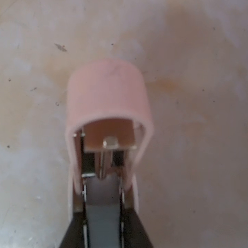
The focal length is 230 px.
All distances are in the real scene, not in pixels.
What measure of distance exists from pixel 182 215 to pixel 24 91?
100 millimetres

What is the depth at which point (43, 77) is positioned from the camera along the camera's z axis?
118mm

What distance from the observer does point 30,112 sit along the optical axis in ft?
0.39

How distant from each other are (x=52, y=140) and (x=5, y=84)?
0.04 metres

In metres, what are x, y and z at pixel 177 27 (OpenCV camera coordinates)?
(0.028, -0.049, 0.123)

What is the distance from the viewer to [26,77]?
0.383 ft

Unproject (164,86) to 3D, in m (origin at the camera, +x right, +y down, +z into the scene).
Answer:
(0.021, -0.019, 0.123)

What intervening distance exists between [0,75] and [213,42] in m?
0.11

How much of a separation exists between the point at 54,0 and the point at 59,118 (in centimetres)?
6.0

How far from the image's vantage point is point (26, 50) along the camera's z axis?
116 millimetres

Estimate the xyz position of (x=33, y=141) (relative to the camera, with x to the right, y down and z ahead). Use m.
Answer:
(-0.048, 0.008, 0.118)

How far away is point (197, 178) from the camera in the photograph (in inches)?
4.98

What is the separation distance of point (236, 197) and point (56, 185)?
9.2cm

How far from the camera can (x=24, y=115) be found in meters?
0.12

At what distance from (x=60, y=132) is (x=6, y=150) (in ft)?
0.10

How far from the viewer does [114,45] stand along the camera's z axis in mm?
120

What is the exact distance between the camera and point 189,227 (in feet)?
0.42

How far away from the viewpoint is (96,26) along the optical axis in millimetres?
119
